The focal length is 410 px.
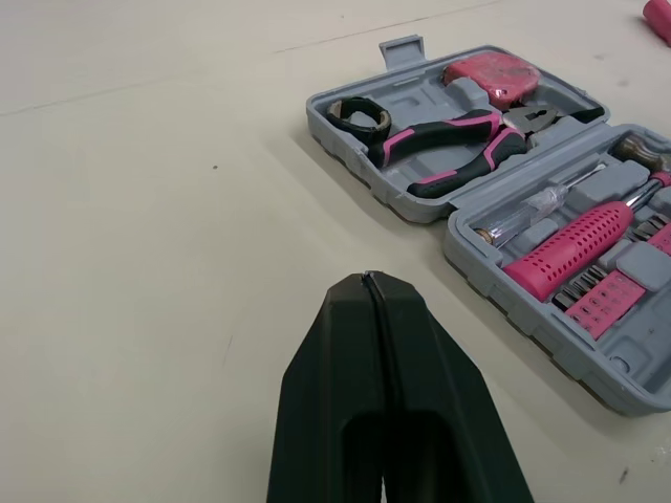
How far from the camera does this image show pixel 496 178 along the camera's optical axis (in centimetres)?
23.9

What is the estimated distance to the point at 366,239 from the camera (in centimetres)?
22.0

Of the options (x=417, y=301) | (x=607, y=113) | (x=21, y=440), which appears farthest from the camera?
(x=607, y=113)

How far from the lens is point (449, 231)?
7.97 inches

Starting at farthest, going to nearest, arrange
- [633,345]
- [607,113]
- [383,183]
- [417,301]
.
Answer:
1. [607,113]
2. [383,183]
3. [633,345]
4. [417,301]

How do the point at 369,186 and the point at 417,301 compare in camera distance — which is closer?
the point at 417,301

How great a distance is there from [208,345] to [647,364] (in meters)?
0.189

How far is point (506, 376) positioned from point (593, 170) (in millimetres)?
169

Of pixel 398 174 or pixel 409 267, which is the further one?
pixel 398 174

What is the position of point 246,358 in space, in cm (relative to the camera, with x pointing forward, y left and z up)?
(17.3, 3.7, -4.3)

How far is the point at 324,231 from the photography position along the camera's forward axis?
222 millimetres

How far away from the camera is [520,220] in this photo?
0.220m

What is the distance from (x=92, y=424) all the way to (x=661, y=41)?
0.618 metres

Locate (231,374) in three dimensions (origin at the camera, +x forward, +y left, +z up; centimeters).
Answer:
(16.9, 4.3, -4.8)

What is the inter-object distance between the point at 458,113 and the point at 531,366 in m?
0.181

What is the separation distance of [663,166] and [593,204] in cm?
7.7

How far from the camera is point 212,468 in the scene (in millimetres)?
146

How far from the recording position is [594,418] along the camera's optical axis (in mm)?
165

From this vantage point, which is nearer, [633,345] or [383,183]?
[633,345]

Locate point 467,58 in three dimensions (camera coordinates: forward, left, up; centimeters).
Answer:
(32.9, -10.6, 16.1)

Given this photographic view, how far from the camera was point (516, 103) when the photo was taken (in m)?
0.305

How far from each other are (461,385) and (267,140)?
23.9 cm

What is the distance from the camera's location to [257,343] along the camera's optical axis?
0.585ft
